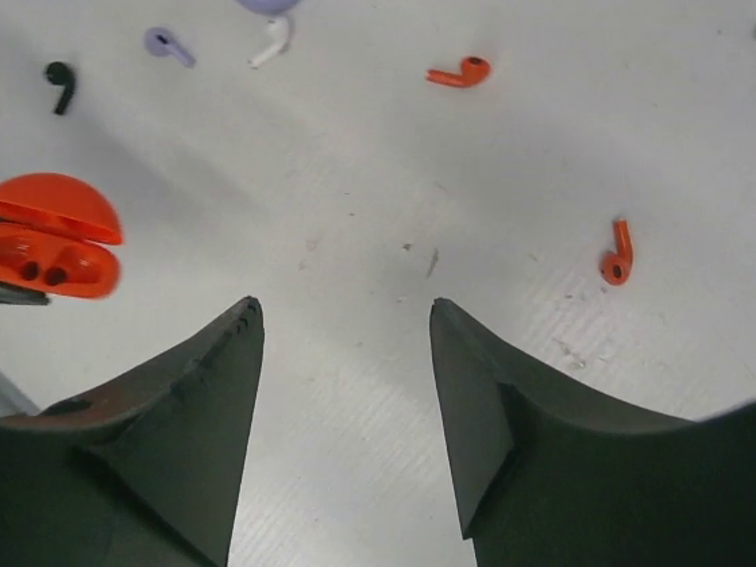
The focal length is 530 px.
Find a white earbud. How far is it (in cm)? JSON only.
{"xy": [278, 27], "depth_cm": 28.6}
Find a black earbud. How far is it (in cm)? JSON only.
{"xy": [60, 73], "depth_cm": 32.3}
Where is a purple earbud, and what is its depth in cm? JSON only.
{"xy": [162, 43], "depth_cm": 30.1}
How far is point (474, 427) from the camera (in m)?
0.098
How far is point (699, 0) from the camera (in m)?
0.245
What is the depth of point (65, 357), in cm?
34.3
